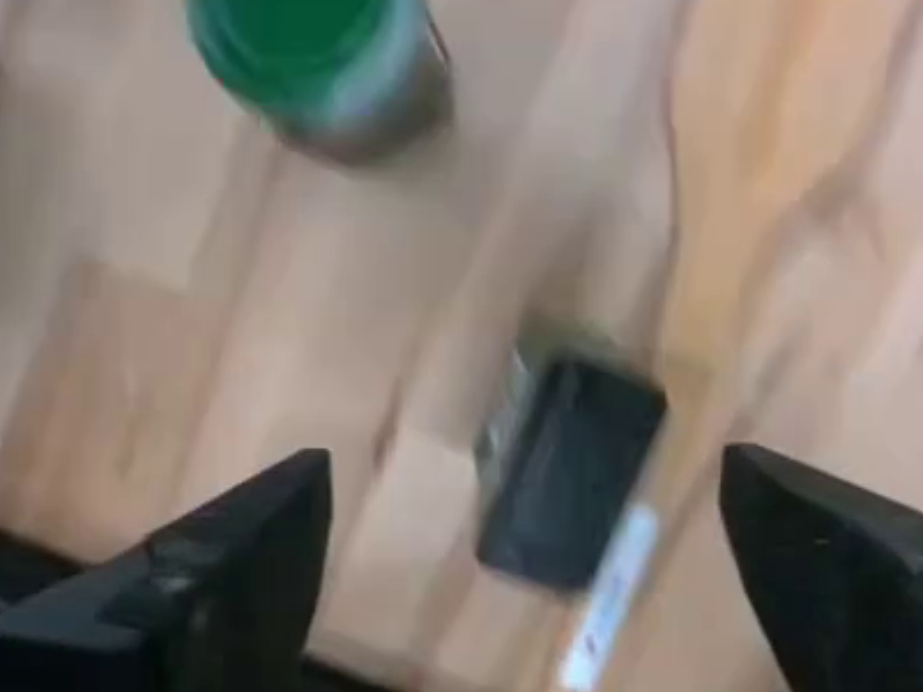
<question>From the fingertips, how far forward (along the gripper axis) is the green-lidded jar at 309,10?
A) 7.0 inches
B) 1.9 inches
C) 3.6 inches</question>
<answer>B</answer>
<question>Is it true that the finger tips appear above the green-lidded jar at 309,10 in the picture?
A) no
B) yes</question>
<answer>A</answer>
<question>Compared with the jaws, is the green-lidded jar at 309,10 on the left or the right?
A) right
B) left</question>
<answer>B</answer>
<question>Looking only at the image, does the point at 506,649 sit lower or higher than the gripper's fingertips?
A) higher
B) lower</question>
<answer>B</answer>
